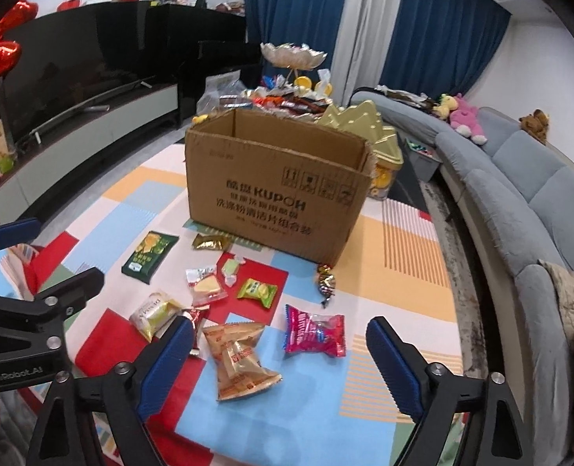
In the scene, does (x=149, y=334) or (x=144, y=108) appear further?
(x=144, y=108)

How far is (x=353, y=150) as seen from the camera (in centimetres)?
35.3

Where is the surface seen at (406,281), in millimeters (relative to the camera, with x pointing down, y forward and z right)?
(73, 338, 186)

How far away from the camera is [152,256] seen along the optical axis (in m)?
0.29

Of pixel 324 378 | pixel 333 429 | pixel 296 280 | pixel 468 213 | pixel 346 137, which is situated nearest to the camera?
pixel 333 429

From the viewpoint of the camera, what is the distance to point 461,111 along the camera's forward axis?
1642mm

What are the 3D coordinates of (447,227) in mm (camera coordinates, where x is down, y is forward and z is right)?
(-48, 1191, 936)

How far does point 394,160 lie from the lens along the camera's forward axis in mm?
426

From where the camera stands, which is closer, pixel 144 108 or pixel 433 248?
pixel 433 248

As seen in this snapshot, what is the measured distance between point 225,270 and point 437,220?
52.53 inches

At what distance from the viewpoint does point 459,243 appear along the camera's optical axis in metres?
1.11

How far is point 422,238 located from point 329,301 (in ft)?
0.87

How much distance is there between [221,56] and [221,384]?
7.060ft

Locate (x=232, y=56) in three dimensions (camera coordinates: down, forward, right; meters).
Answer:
(-1.571, 1.676, -0.464)

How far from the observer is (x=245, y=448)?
155 mm

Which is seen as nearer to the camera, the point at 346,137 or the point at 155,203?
the point at 346,137

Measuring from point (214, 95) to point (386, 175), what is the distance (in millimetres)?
485

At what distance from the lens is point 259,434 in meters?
0.17

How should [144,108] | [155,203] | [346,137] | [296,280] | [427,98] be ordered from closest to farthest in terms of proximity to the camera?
[296,280]
[346,137]
[155,203]
[144,108]
[427,98]

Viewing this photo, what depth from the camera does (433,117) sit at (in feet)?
5.51

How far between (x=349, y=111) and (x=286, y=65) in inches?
11.44

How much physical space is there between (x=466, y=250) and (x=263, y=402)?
134.2cm

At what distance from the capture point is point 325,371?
0.23m
